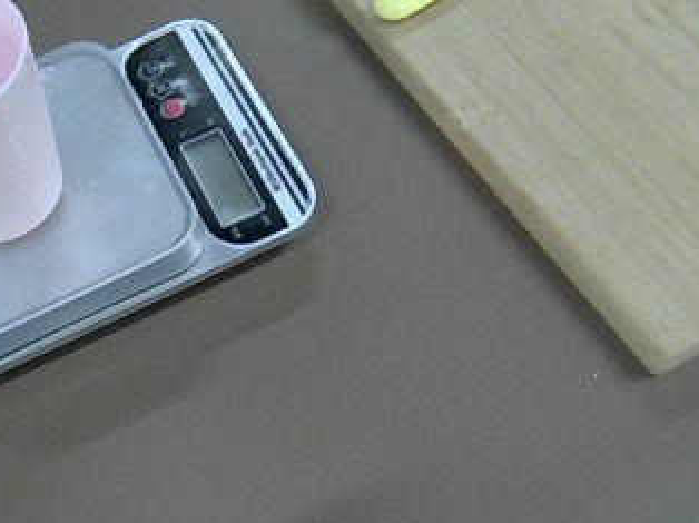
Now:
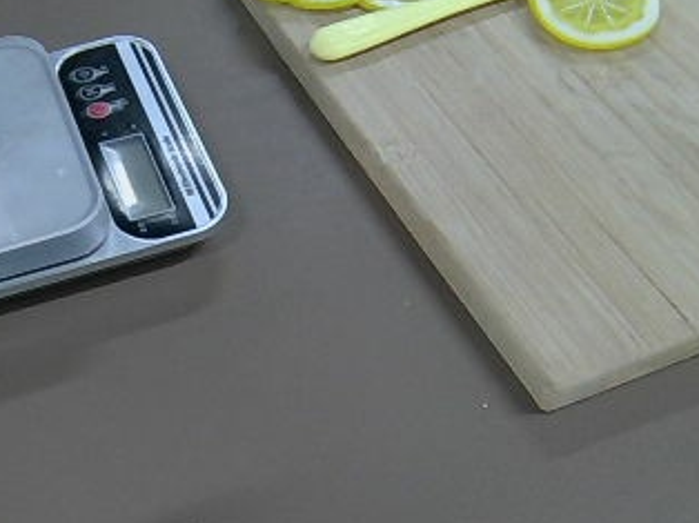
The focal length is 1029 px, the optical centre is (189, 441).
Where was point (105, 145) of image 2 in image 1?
[186, 146]
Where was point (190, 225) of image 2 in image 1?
[283, 224]
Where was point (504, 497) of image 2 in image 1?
[625, 468]
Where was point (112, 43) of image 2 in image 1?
[173, 30]
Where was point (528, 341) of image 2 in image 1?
[634, 308]
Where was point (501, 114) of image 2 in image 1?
[580, 59]
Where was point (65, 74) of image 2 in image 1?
[133, 72]
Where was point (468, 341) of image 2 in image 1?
[571, 308]
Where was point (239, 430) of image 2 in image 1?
[359, 427]
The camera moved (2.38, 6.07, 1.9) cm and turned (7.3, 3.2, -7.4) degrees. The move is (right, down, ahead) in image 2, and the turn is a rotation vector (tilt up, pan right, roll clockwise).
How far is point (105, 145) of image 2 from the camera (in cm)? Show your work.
In image 1: (186, 146)
Lens distortion: small
Without the rotation = (186, 146) rotated by (-7.3, -3.2, 7.4) degrees = (158, 281)
Shift in y = 281 − 145 = 136 px
Pixels from centre = 281 − 441 = -160 px
Depth = (focal length × move down − pixels from centre × move ahead) ÷ shift = (1029 × 6.07 − (-160) × 1.9) ÷ 136 = (6246.03 − (-304)) ÷ 136 = 6550.03 ÷ 136 = 48.2 cm
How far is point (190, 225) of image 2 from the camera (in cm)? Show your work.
In image 1: (283, 224)
Lens distortion: small
Without the rotation = (283, 224) rotated by (-7.3, -3.2, 7.4) degrees = (242, 368)
Shift in y = 368 − 225 = 143 px
Pixels from centre = 368 − 441 = -73 px
Depth = (focal length × move down − pixels from centre × move ahead) ÷ shift = (1029 × 6.07 − (-73) × 1.9) ÷ 143 = (6246.03 − (-138.7)) ÷ 143 = 6384.73 ÷ 143 = 44.6 cm
